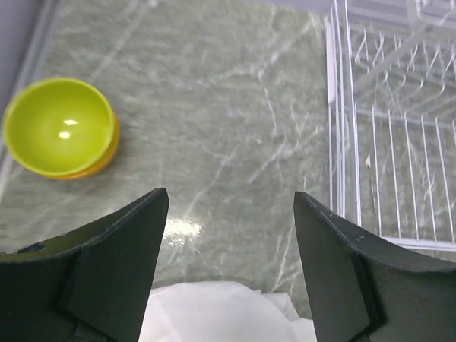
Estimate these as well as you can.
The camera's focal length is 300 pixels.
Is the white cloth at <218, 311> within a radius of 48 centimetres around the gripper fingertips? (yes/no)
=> yes
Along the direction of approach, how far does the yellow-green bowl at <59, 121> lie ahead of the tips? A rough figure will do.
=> 18 centimetres
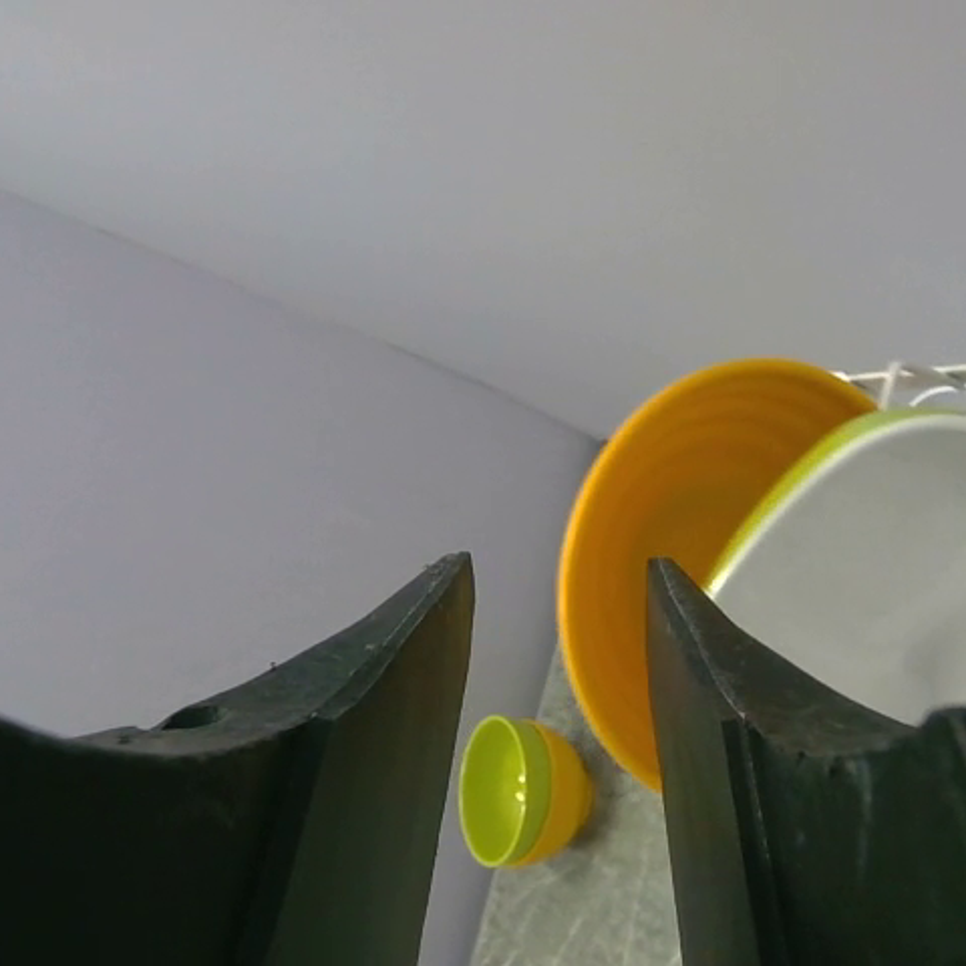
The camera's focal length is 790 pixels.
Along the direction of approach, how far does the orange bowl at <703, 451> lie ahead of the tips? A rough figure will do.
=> 7 centimetres
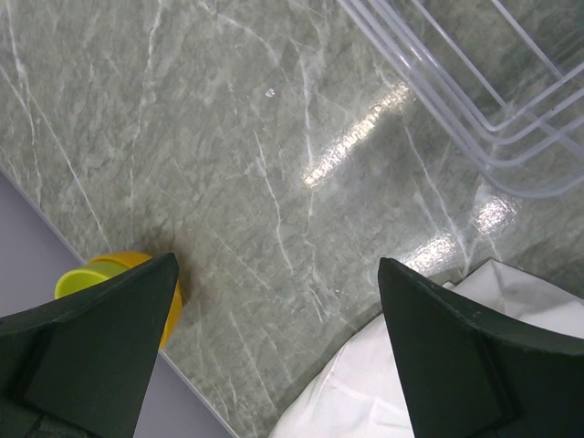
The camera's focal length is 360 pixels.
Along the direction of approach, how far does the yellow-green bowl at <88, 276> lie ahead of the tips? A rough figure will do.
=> 9 centimetres
